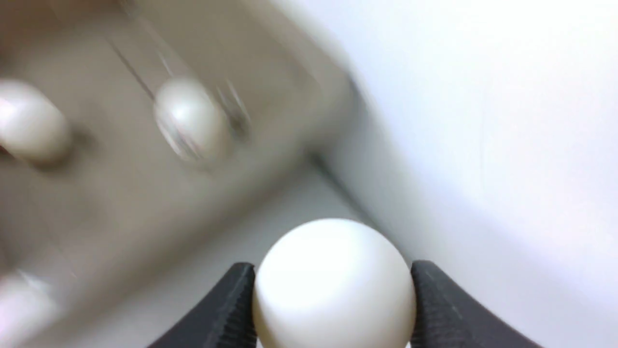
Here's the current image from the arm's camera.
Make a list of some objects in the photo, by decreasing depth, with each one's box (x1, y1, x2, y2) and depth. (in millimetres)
- beige tray: [0, 0, 353, 313]; 274 mm
- white round object: [0, 80, 72, 164]; 268 mm
- white round object: [154, 77, 231, 163]; 267 mm
- white round object: [253, 219, 416, 348]; 97 mm

